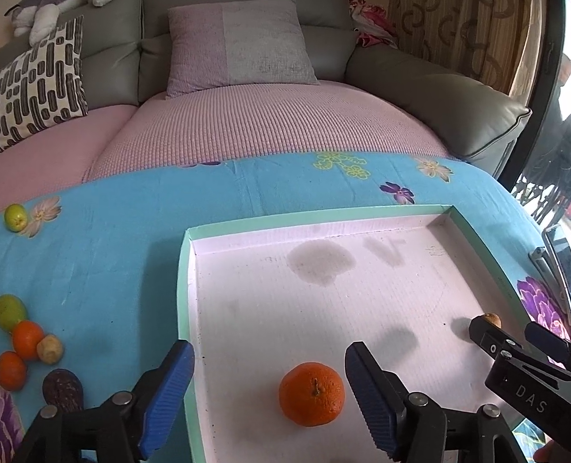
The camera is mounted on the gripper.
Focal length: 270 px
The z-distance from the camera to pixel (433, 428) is 5.3cm.
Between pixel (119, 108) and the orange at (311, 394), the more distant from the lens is pixel (119, 108).
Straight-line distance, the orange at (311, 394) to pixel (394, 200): 26.0cm.
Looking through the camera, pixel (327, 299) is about 20.9cm away.
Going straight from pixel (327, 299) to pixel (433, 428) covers 15.7cm.
